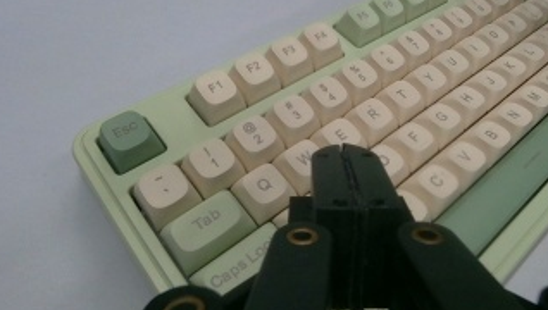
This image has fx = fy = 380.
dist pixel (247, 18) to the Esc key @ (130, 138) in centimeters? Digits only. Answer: 14.1
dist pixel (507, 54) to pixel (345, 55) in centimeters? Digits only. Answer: 8.6
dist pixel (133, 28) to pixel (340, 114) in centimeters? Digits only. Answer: 15.2
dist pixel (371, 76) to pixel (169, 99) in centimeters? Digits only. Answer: 8.7
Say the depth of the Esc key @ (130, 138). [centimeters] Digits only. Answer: 13.7
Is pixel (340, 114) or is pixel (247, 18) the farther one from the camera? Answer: pixel (247, 18)
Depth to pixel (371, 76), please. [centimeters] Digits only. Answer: 16.3
